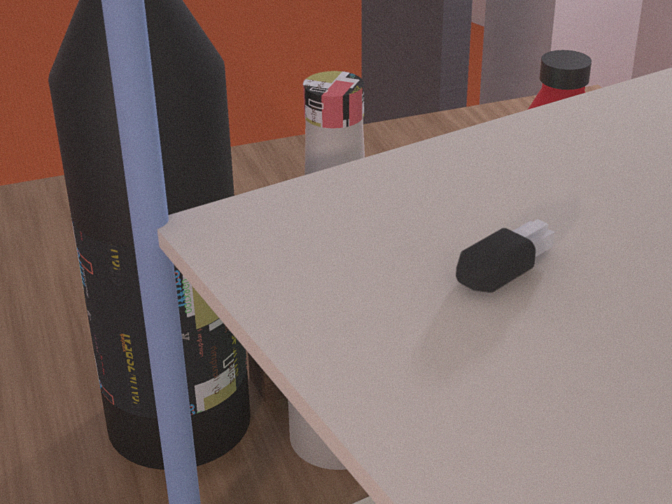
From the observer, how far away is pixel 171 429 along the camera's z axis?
0.505 metres

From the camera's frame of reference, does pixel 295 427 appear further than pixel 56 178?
No

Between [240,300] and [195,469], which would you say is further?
[195,469]

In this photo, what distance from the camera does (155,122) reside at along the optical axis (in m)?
0.426

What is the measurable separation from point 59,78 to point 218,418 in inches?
8.61

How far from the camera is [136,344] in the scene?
1.956 ft

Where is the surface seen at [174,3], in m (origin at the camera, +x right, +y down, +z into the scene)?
(-0.077, -0.119, 0.529)

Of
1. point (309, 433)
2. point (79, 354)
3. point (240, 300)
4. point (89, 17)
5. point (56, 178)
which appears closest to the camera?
point (240, 300)

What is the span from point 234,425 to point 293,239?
0.800ft

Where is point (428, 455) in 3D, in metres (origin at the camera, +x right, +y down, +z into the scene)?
(0.028, 0.062, 0.335)

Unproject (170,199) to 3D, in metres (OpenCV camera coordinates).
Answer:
(-0.082, -0.026, 0.550)

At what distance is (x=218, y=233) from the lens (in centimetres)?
44.4

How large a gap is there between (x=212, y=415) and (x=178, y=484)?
4.40 inches

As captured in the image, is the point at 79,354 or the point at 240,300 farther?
the point at 79,354

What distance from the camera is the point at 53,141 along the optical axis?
2.948 meters

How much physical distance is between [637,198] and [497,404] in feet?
0.489

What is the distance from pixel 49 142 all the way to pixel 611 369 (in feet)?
8.963

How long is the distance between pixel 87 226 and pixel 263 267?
176 millimetres

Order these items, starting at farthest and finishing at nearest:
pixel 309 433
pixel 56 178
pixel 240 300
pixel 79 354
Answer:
pixel 56 178
pixel 79 354
pixel 309 433
pixel 240 300

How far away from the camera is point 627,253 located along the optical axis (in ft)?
1.402

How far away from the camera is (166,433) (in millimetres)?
507

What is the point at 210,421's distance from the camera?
0.635m

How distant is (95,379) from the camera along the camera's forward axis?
2.348 ft
